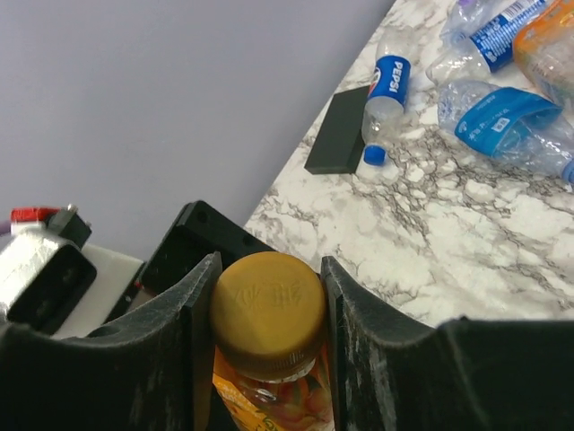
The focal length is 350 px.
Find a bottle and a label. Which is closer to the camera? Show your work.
Bottle: pixel (267, 309), depth: about 11.3 cm
Label: pixel (391, 74), depth: about 52.2 cm
Depths: 11.3 < 52.2
Closer to the camera: bottle
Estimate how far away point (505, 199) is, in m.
0.380
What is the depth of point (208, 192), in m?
0.710
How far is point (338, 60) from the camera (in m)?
0.741
